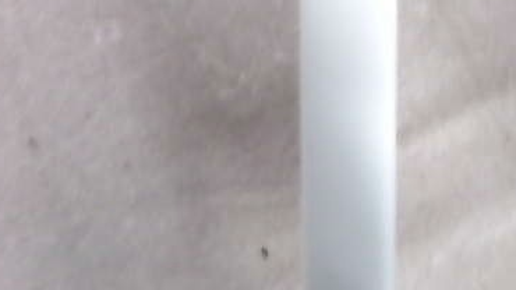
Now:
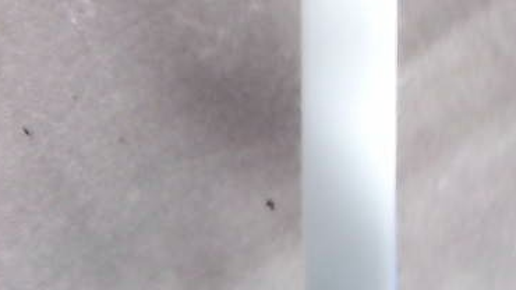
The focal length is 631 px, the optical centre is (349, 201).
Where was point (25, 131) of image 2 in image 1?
[31, 142]
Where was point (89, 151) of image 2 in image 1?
[92, 171]
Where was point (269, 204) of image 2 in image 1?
[264, 251]
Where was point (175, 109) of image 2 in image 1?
[184, 143]
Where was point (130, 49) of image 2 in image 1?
[150, 77]
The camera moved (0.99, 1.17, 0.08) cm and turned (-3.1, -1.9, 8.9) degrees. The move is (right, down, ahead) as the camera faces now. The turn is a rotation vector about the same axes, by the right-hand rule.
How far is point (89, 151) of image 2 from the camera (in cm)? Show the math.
Same point in image 1: (92, 171)
Lens distortion: small
Corrected for the turn = (92, 171) rotated by (3.1, 1.9, -8.9) degrees = (111, 176)
Parallax in y = 176 - 151 = 25 px
Pixels from centre = 176 - 201 = -25 px
Depth = (focal length × move down - pixels from centre × move ahead) / parallax = (631 × 1.17 - (-25) × 0.08) / 25 = (738.27 - (-2)) / 25 = 740.27 / 25 = 29.6 cm
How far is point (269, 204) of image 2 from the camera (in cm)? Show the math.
Same point in image 1: (264, 251)
Lens distortion: small
Corrected for the turn = (264, 251) rotated by (3.1, 1.9, -8.9) degrees = (291, 228)
Parallax in y = 228 - 204 = 24 px
Pixels from centre = 228 - 201 = 27 px
Depth = (focal length × move down - pixels from centre × move ahead) / parallax = (631 × 1.17 - 27 × 0.08) / 24 = (738.27 - 2.16) / 24 = 736.11 / 24 = 30.7 cm
